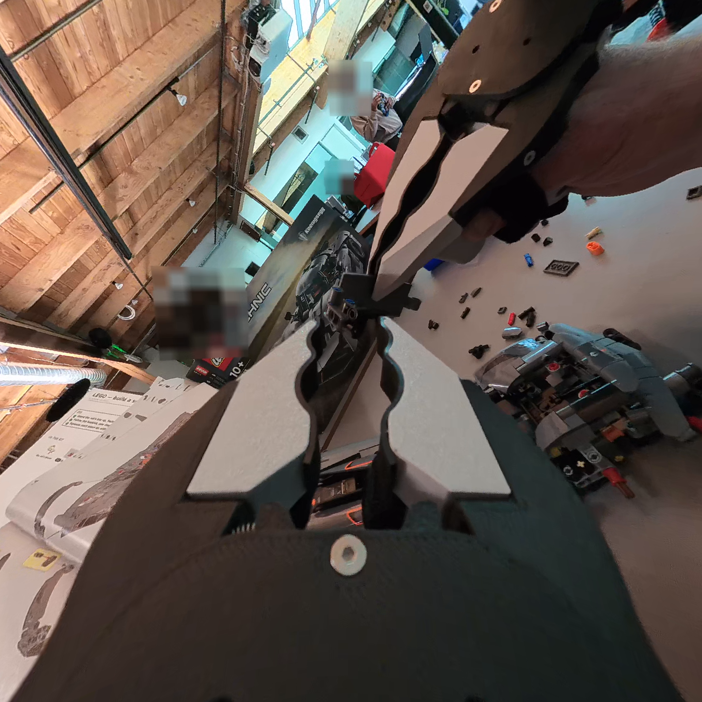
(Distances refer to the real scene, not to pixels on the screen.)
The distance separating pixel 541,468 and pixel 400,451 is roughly 0.03 m.
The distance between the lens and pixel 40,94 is 2.47 m.
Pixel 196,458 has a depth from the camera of 0.07 m.
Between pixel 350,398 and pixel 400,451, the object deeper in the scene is pixel 350,398.
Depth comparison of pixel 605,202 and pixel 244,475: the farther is pixel 605,202.
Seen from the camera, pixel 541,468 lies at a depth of 0.07 m.
